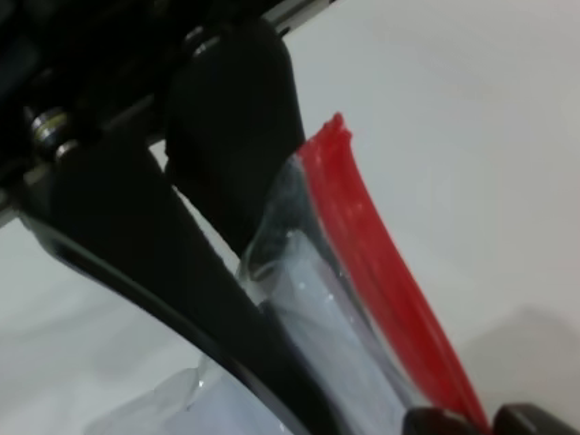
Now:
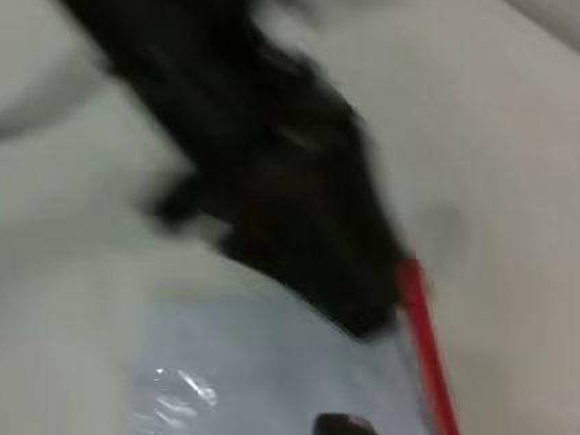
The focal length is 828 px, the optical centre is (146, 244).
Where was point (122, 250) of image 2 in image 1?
hidden
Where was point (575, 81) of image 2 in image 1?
out of view
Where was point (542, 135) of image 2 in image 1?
out of view
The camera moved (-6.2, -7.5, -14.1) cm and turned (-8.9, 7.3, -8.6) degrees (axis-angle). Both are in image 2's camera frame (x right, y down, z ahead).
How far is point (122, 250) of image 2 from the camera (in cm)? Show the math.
Match in image 1: hidden, so can't triangulate
Estimated depth ≈ 56.9 cm
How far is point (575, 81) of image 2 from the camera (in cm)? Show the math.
Match in image 1: out of view, so can't triangulate
Estimated depth ≈ 53.9 cm
